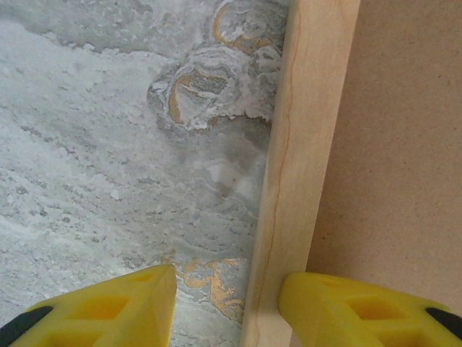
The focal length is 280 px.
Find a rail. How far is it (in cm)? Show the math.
Pixel: (303, 144)
Opposite edges: (265, 166), (324, 178)
Size in the image = √((324 - 265)² + (178 - 166)²) = 60 px
Physical size ≈ 1.7 cm
Distance = focal length × physical size / size in the image = 280 × 1.7 / 60 = 7.9 cm
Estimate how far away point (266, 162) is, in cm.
9.2
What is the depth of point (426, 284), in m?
0.101
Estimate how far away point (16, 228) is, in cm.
10.0
